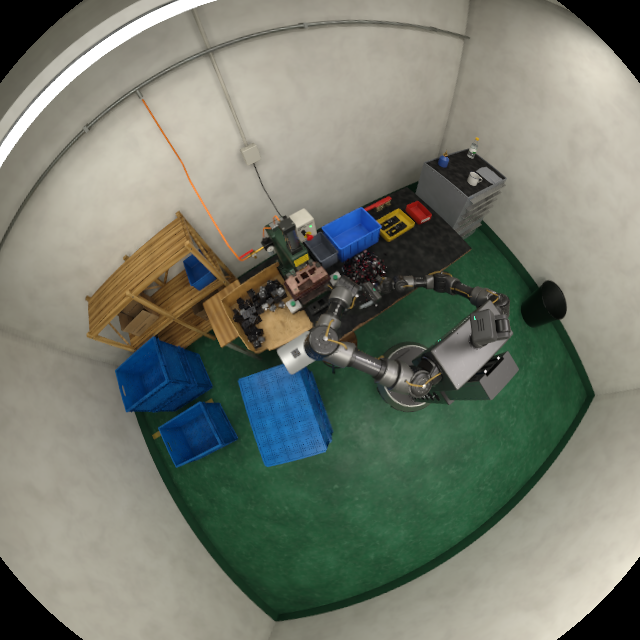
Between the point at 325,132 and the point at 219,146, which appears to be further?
the point at 325,132

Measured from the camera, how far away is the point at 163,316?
1.587m

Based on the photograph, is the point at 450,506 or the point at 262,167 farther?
the point at 450,506

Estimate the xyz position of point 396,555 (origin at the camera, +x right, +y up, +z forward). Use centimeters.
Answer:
(71.9, -221.3, 139.1)

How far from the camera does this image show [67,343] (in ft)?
4.319

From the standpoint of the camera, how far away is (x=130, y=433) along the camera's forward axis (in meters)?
1.704

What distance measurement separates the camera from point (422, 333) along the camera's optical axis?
2.035 metres

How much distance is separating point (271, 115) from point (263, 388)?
5.534 feet

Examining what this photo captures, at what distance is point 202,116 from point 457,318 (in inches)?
99.39

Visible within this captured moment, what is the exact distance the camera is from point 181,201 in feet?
4.085

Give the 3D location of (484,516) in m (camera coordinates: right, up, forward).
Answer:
(1.613, -1.926, 1.381)

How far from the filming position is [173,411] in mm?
2049

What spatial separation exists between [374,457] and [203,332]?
1.858 meters

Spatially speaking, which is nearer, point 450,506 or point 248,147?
point 248,147

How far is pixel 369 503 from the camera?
1.624m

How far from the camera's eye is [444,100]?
1395 millimetres

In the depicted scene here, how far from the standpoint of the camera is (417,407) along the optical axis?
1636 millimetres

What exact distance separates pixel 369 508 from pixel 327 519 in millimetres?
385

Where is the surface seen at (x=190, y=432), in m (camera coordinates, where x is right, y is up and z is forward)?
(-1.283, -1.114, 1.957)

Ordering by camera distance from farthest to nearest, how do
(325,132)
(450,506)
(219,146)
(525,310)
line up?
1. (525,310)
2. (450,506)
3. (325,132)
4. (219,146)

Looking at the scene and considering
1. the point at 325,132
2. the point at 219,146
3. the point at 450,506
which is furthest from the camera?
the point at 450,506

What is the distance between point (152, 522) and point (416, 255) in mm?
3062

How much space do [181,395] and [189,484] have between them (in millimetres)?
1027
